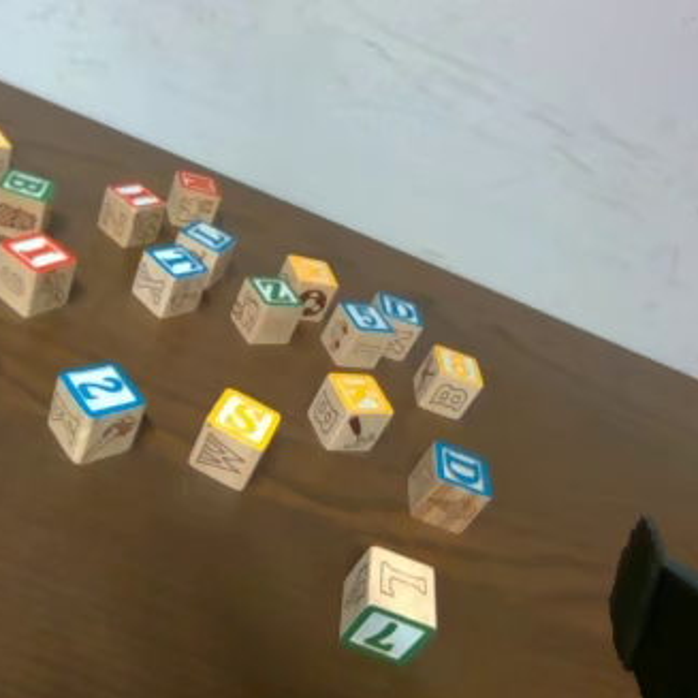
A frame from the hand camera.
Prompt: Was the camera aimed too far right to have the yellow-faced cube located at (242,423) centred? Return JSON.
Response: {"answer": "yes"}

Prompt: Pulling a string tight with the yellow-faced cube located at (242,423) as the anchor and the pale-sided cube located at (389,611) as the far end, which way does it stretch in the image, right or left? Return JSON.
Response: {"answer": "right"}

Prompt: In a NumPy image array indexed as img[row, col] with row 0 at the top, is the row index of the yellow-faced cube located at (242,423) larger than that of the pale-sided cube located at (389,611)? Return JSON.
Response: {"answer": "no"}

